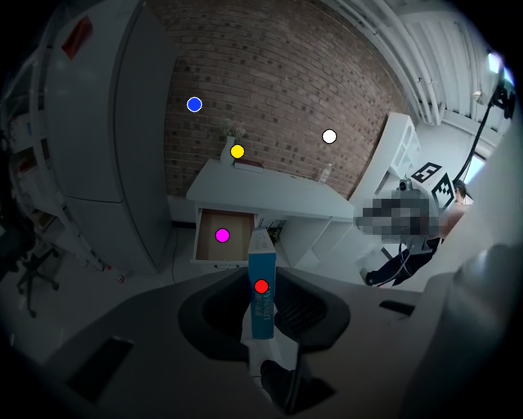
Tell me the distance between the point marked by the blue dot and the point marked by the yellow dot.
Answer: Straight line: 51.1 cm.
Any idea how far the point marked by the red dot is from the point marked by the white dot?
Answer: Best guess: 144.5 cm.
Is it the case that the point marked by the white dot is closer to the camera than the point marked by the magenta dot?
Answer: no
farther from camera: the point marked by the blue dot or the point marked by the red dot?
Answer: That's the point marked by the blue dot.
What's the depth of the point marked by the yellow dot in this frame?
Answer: It's about 99.8 cm away.
